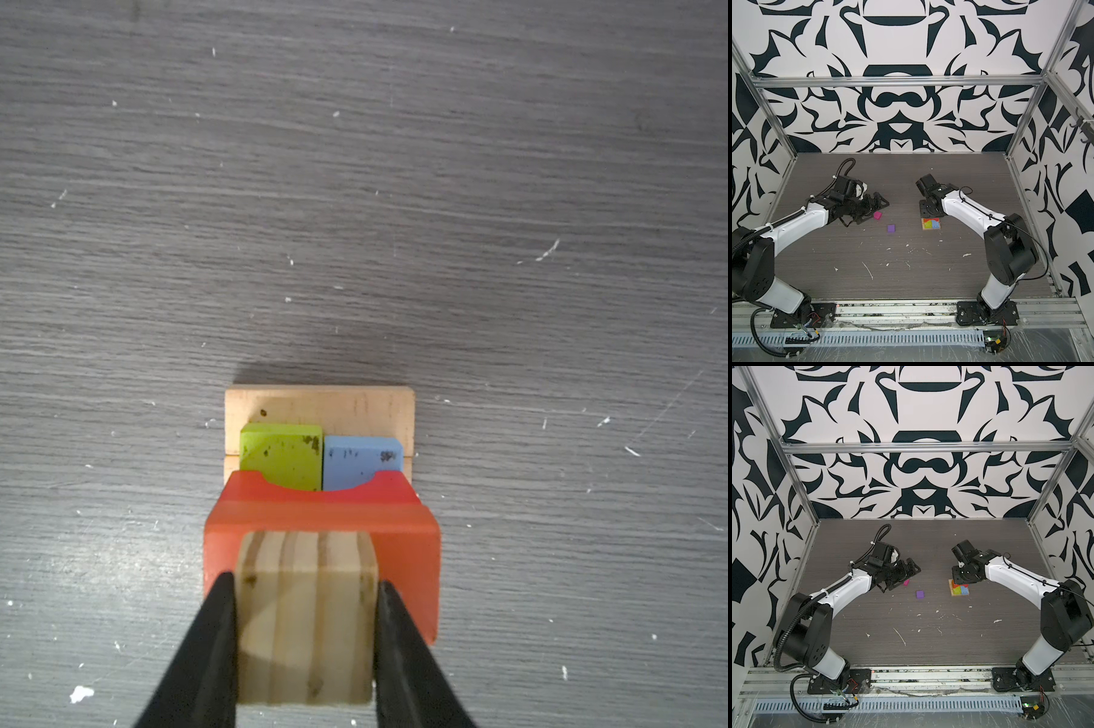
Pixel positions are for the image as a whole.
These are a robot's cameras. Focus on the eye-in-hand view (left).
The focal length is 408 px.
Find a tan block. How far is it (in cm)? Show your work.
Pixel: (305, 629)
Endpoints: (237, 618), (375, 618)
Size in pixels = 375 - 237 = 138 px
Real size ≈ 2.7 cm
Depth = focal length * real size / size in pixels = 408 * 2.7 / 138 = 8.0 cm
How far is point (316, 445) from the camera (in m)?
0.143
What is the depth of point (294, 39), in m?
0.160
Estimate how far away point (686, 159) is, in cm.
16.3
